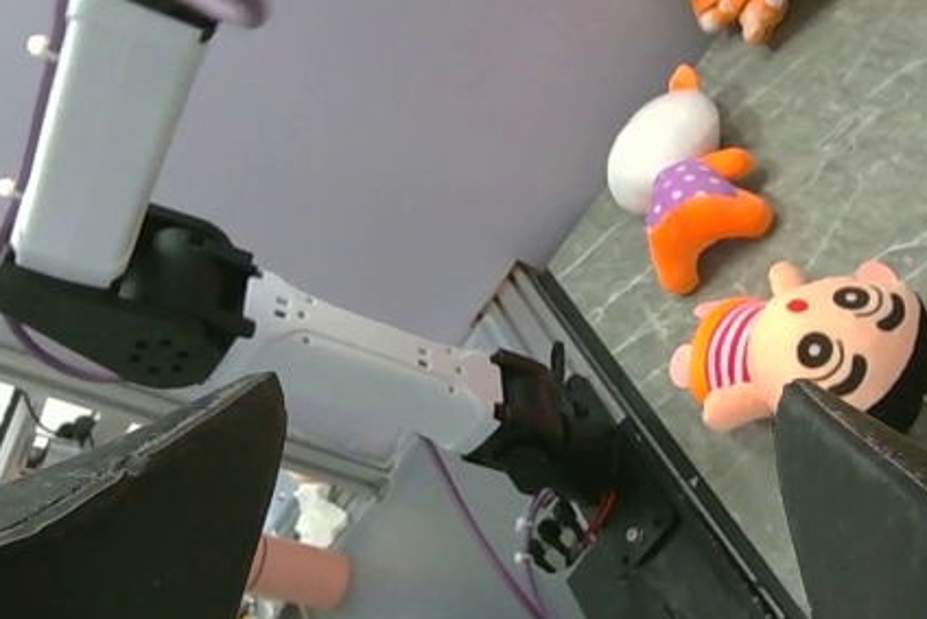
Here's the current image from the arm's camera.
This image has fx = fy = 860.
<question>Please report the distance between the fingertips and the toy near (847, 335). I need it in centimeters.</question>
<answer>39.7</answer>
